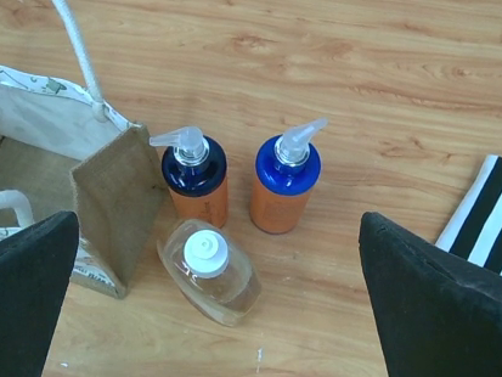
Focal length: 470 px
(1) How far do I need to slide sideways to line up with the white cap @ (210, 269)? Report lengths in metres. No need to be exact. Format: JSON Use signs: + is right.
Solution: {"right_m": -0.01}
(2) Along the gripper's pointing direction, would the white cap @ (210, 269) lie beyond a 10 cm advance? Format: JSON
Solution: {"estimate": false}
